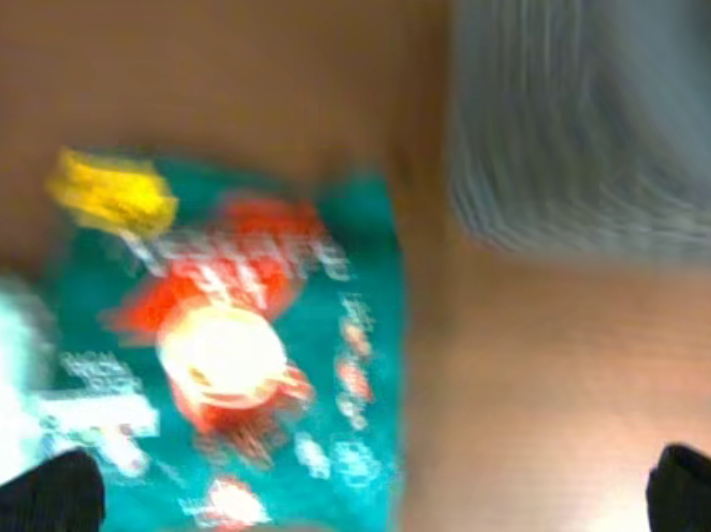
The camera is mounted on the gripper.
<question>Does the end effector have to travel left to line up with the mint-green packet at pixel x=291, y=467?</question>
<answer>Yep.</answer>
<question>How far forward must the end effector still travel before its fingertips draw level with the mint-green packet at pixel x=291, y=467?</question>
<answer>About 15.4 cm.</answer>
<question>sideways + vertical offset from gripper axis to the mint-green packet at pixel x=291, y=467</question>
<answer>5.3 cm left and 15.0 cm down.</answer>
